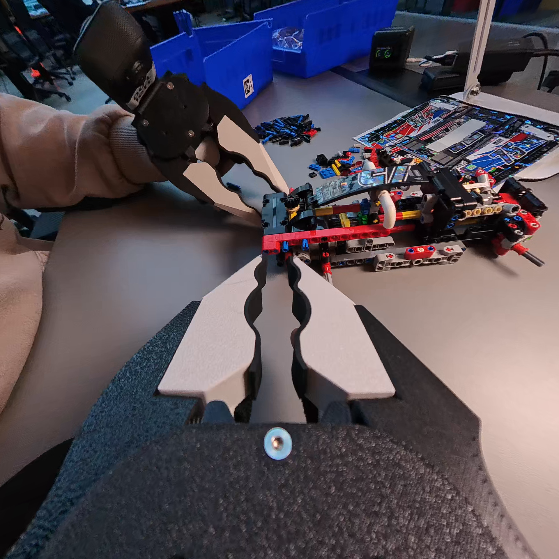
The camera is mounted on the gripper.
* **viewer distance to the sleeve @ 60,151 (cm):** 29.1
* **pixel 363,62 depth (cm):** 57.0
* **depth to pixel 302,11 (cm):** 62.2
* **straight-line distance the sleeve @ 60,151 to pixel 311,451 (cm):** 41.7
